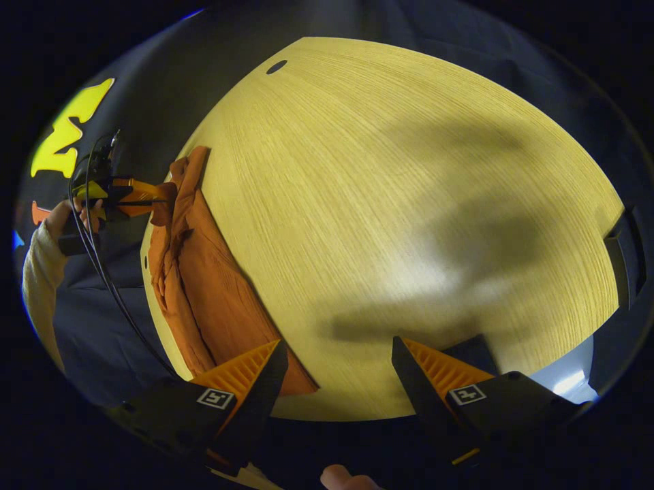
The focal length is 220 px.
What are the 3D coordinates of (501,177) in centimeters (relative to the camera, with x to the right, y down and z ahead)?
(12.3, -5.6, 11.2)

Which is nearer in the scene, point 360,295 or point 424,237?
point 424,237

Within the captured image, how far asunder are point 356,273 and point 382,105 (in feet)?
0.601

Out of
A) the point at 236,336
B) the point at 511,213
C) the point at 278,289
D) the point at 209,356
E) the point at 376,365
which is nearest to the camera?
the point at 511,213

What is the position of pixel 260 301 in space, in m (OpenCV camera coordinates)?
(-0.076, 0.071, 0.232)

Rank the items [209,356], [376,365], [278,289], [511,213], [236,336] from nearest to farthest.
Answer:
[511,213] < [376,365] < [278,289] < [236,336] < [209,356]

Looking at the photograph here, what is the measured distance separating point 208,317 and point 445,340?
1.078ft

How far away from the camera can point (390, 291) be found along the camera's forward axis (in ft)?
0.505

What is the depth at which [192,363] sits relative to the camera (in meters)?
0.369

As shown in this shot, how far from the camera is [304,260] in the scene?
0.201 metres

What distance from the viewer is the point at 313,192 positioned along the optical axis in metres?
0.202

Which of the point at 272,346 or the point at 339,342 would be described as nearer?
the point at 272,346

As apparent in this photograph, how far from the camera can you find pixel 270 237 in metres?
0.229

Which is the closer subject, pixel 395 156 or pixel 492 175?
pixel 492 175

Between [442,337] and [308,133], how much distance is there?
0.255 m

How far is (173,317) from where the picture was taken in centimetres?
41.1

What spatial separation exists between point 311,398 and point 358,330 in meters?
0.124

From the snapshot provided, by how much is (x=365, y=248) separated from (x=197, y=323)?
0.341 m

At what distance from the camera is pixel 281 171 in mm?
231

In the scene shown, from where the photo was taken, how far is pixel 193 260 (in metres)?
0.324

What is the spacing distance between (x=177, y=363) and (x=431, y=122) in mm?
861

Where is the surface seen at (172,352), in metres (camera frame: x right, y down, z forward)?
(-0.519, 0.394, 0.498)

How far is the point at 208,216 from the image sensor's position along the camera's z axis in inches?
12.13
